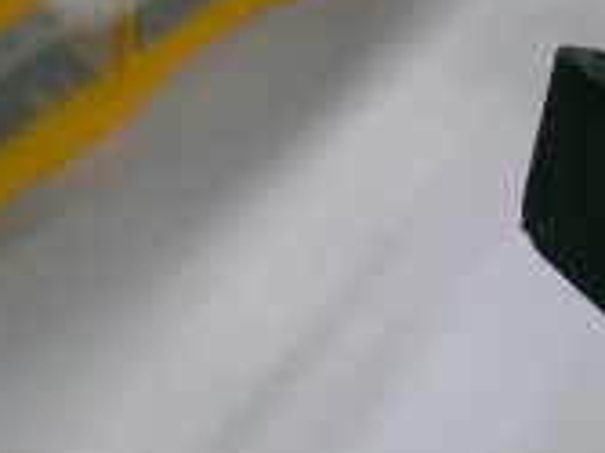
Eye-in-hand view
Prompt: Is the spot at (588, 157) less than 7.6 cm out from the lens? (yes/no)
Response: No.

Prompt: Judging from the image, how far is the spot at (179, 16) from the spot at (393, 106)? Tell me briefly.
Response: Roughly 12.7 cm.

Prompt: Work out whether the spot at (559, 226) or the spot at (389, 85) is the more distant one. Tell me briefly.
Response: Looks like the spot at (389, 85).

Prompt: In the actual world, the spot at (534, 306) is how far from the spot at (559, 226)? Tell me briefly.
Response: 30.4 cm

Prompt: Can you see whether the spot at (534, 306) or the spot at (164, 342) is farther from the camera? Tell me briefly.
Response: That would be the spot at (534, 306).

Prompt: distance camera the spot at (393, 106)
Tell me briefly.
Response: That's 44.0 cm.

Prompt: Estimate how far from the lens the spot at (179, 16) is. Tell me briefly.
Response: 39.8 cm or so.

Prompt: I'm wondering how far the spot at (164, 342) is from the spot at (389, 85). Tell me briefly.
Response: Best guess: 19.9 cm.

